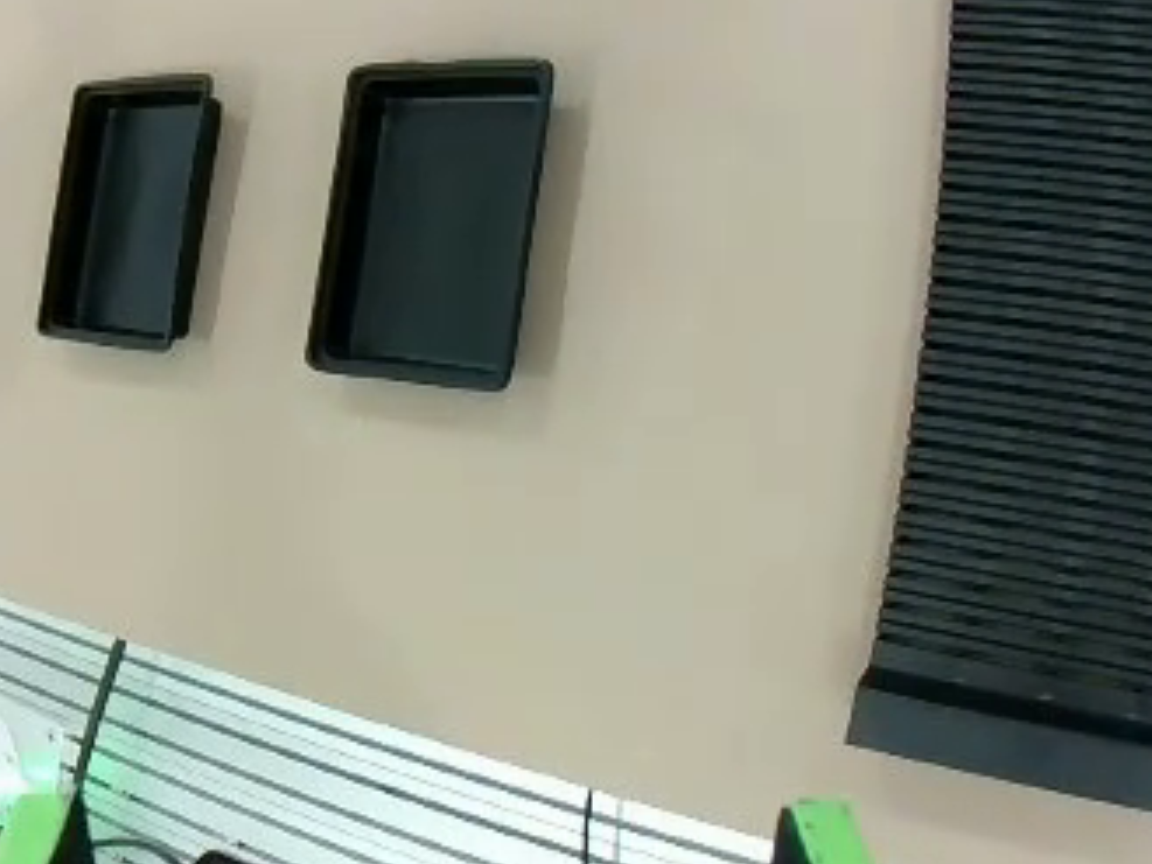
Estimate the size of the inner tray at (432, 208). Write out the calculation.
Real size ≈ 19.0 cm
Edges: (407, 379), (453, 64)
Size in pixels = sqrt((453 - 407)^2 + (379 - 64)^2) = 318 px
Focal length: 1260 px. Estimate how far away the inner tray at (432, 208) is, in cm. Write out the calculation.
Depth = focal length * real size / size in pixels = 1260 * 19.0 / 318 = 75.3 cm
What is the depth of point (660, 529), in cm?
66.4
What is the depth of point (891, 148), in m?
0.60
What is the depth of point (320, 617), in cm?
77.8
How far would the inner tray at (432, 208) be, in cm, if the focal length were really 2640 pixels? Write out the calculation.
Depth = focal length * real size / size in pixels = 2640 * 19.0 / 318 = 157.7 cm
